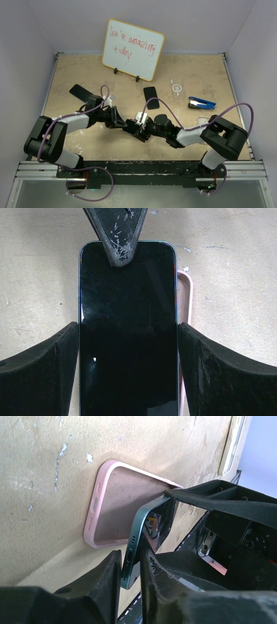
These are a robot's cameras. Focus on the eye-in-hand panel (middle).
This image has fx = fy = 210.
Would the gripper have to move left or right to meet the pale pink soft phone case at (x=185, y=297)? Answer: Right, no doubt.
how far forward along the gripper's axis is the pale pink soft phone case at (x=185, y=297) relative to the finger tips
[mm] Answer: Roughly 45 millimetres.
